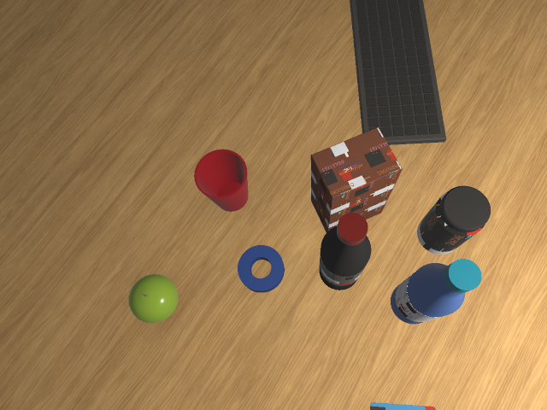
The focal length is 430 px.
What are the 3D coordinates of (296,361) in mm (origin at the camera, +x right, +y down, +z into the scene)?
(32, 222, 608)

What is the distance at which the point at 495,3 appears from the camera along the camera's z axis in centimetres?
78.0

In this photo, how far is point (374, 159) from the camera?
517 millimetres

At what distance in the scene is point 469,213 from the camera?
20.63 inches

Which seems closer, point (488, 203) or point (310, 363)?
point (488, 203)

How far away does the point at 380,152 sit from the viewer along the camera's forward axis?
519 millimetres

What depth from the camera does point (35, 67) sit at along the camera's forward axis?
0.821 metres

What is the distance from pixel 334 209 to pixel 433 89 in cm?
32.1

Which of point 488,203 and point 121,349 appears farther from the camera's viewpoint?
point 121,349

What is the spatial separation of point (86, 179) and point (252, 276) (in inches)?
13.30

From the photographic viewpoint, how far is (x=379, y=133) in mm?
527

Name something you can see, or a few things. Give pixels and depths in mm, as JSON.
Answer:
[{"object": "box", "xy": [353, 178], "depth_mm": 511}, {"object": "bottle", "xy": [434, 290], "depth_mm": 454}, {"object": "cup", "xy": [223, 178], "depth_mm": 691}]

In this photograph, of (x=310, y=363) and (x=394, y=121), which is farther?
(x=394, y=121)

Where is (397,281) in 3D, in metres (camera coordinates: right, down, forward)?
(0.182, 0.113, 0.633)

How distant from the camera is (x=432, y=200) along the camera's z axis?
669 mm

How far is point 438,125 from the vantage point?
2.268 ft

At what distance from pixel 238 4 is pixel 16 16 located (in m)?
0.454

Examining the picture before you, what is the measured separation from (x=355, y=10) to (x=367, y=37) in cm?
6.5
